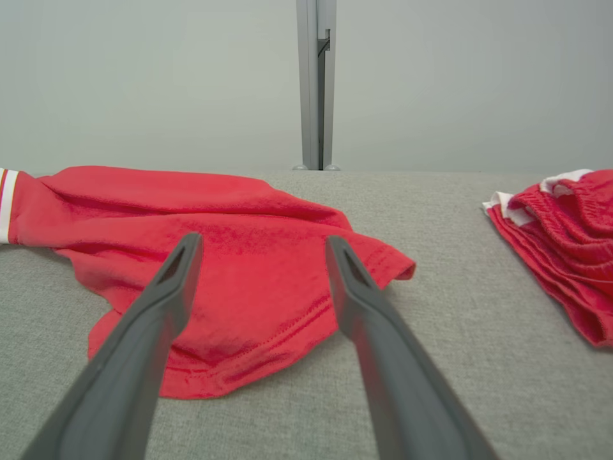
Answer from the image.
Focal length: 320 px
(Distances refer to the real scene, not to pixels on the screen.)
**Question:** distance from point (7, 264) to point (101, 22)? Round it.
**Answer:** roughly 23 inches

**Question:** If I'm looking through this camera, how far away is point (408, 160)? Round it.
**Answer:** roughly 26 inches

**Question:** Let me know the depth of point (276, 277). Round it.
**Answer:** roughly 7 inches

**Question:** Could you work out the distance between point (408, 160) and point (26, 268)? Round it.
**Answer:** roughly 25 inches

